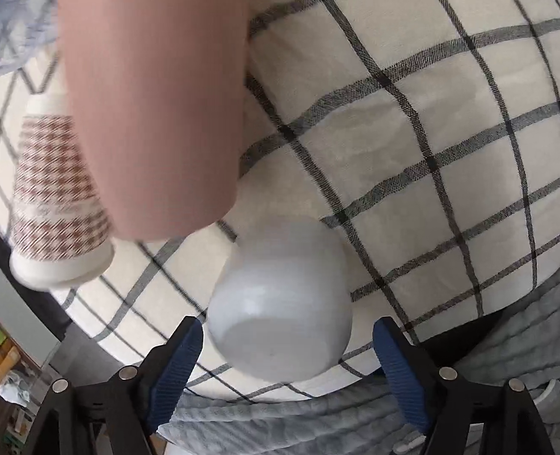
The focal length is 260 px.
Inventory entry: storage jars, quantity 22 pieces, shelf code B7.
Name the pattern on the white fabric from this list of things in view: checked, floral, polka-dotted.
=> Checked
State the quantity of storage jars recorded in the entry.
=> The entry records 22 pieces.
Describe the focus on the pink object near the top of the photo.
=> Blurry and out of focus
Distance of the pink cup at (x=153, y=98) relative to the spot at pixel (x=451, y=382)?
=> approx 12.5 cm
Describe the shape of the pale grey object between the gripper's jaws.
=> It is rounded, narrowing towards the top.
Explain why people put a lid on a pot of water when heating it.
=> A lid traps heat and steam, so the water boils faster.
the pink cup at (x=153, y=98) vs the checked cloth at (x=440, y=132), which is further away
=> The checked cloth is more distant.
